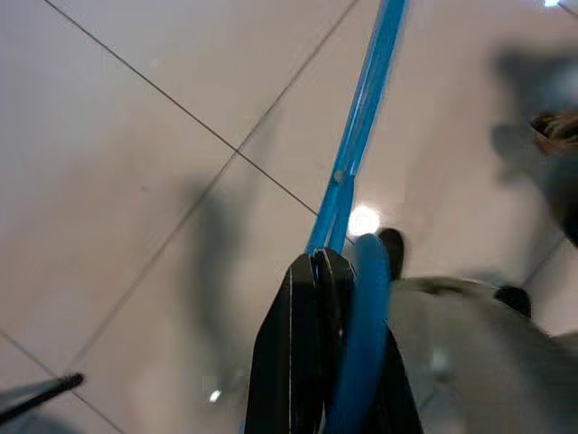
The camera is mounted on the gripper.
Q1. How far back from the lens is pixel column 91, row 43? Roughly is fine.
A1. Approximately 67 cm.

Q2. How far back from the lens is pixel column 302, row 364? Roughly is fine.
A2. Approximately 7 cm.

Q3. How far back from the lens is pixel column 214, row 193? Roughly is fine.
A3. Approximately 65 cm.

